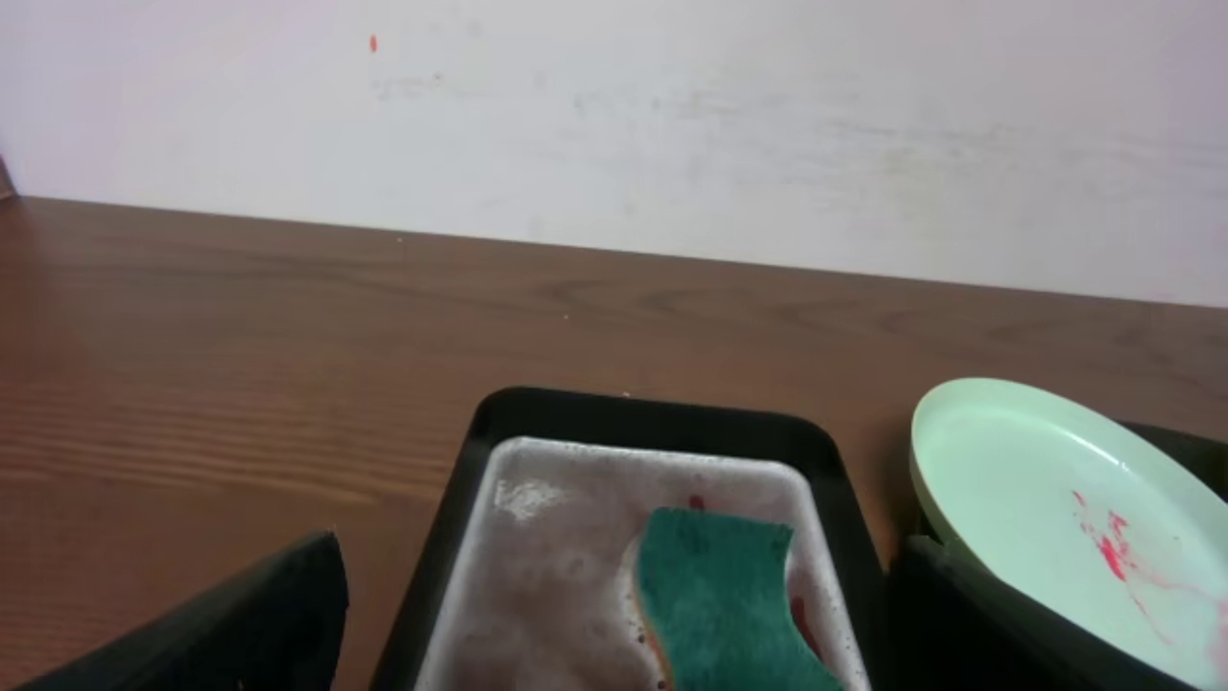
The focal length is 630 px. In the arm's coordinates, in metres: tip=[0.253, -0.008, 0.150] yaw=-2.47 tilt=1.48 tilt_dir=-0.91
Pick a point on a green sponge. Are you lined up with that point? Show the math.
Green sponge: at (710, 567)
Where the gripper would land if it went straight down: below the image
Offset right in the image: about 0.060 m
Offset up in the image: about 0.127 m
Image right, in the arm's axes = (cos(yaw), sin(yaw)) = (cos(-2.47), sin(-2.47)) = (-0.783, -0.622)
Image up, in the arm's axes = (-sin(yaw), cos(yaw)) = (0.622, -0.783)
Move = offset right * image right + offset up * image up = 0.060 * (-0.783, -0.622) + 0.127 * (0.622, -0.783) = (0.032, -0.137) m
New position = tip + move = (0.253, -0.008) + (0.032, -0.137) = (0.285, -0.145) m
Distance to move = sqrt(0.032^2 + (-0.137)^2) = 0.141 m
Lined up (within 0.02 m)? 0.141 >= 0.02, so no
